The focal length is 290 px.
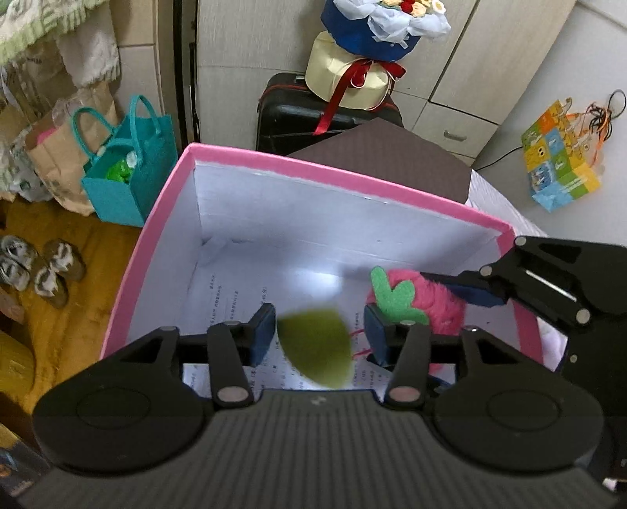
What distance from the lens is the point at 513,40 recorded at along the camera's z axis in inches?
22.64

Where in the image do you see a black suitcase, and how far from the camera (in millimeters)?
(282, 114), 607 millimeters

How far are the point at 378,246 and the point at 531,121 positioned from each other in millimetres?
971

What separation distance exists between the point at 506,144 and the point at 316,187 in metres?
1.070

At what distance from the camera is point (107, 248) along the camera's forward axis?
84.8cm

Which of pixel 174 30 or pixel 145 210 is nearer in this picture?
pixel 174 30

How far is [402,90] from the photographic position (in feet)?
2.563

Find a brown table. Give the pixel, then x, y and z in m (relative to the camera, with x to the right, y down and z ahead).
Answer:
[392, 156], at (0.095, -0.108, 0.352)

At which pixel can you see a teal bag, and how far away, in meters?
[129, 183], 0.579 meters

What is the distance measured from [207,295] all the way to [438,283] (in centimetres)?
15.8

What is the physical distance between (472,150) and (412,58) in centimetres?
50.0

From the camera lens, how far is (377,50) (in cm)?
45.6

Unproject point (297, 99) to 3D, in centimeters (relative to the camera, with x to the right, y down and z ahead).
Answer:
(-4.5, -32.4, 61.1)

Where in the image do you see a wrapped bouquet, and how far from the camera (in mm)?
(376, 31), 388 mm

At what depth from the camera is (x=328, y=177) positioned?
15.1 cm

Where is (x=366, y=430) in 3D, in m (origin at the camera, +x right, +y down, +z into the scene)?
(0.009, 0.036, 0.047)

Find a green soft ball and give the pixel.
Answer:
(317, 348)

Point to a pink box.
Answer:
(333,176)

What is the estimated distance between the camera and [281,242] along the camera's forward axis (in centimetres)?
20.4

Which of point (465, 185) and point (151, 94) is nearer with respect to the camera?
point (465, 185)

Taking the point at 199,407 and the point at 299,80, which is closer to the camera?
the point at 199,407

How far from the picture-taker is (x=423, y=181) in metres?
0.337

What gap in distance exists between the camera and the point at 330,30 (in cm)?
45.1
